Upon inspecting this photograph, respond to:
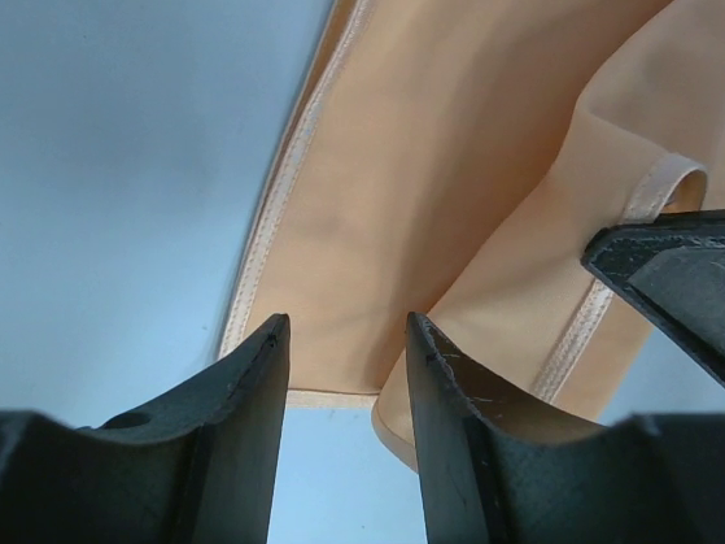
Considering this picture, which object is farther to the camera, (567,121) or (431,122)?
(567,121)

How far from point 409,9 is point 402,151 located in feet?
0.162

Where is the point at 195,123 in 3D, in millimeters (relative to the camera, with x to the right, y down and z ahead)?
(-53, -47, 160)

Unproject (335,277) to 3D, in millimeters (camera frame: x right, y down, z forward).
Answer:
(-11, 2, 211)

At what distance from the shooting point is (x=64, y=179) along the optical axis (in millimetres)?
151

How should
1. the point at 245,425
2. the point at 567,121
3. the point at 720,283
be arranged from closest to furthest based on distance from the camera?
the point at 245,425 < the point at 720,283 < the point at 567,121

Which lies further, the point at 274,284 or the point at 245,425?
the point at 274,284

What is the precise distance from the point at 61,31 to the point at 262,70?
2.22 inches

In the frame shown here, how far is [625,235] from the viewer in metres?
0.134

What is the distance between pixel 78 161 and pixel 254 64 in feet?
0.203

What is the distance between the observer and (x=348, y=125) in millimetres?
181

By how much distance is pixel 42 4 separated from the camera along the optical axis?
129mm

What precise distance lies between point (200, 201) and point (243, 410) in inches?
4.10

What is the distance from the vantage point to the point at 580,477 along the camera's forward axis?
45mm

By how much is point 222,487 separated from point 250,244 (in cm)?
12.3

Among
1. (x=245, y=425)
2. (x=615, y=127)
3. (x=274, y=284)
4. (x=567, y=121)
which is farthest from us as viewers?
(x=567, y=121)

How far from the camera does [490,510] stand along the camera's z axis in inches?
2.50

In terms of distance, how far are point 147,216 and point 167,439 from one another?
126 mm

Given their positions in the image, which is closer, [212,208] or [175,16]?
[175,16]

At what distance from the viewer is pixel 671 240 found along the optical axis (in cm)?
12.9

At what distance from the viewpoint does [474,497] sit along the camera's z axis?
2.79 inches

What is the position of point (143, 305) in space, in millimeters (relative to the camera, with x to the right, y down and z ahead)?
(-80, 12, 182)

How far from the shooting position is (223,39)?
15.1cm
